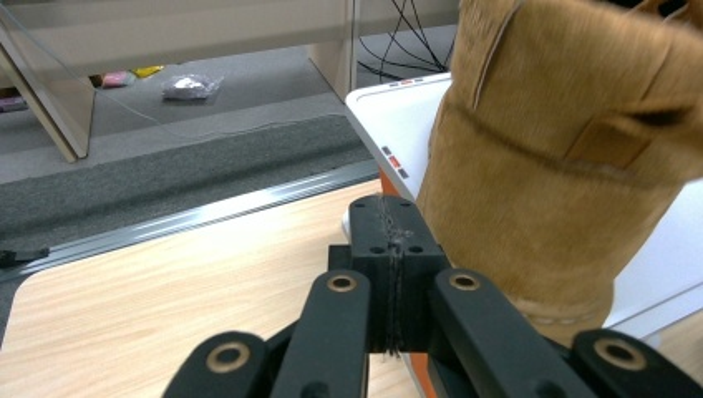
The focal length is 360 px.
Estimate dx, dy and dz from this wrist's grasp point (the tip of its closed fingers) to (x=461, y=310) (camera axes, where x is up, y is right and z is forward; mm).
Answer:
(-12, 10, -50)

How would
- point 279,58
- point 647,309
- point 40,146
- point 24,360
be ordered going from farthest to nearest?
point 279,58 > point 40,146 > point 24,360 > point 647,309

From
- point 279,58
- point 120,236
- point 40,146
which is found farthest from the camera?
point 279,58

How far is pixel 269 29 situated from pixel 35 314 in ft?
4.210

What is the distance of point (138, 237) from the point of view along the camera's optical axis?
44.77 inches

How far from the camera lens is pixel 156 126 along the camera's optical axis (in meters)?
1.560

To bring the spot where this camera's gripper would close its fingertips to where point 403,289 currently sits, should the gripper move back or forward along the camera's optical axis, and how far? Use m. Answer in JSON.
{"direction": "back", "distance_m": 0.032}

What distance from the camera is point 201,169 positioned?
1.384 metres

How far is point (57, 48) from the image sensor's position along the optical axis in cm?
115.9

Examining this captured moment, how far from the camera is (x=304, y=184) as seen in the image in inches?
52.94

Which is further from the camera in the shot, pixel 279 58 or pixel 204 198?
pixel 279 58

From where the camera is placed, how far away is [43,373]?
12.07 inches

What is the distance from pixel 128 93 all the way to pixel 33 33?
61.4 cm

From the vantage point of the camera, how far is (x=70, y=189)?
127.8 centimetres

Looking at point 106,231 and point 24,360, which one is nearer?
point 24,360

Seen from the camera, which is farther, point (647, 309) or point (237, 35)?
point (237, 35)

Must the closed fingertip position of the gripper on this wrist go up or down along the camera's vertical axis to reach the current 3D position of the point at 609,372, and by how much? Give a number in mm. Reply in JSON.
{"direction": "down", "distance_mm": 17}

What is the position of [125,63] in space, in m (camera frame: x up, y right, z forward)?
(0.483, -0.801, 1.266)

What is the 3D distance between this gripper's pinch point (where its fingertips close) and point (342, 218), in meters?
0.312

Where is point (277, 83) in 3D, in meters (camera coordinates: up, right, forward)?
(0.602, -0.380, 1.861)

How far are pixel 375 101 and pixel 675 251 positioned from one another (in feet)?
0.763

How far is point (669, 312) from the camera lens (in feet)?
0.615

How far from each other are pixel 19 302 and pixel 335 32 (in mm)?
1412

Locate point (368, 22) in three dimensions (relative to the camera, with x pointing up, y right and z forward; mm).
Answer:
(747, 75, 1508)

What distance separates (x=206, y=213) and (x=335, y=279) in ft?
4.101

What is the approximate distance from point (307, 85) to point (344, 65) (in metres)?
0.321

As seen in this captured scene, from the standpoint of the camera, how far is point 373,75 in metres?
1.904
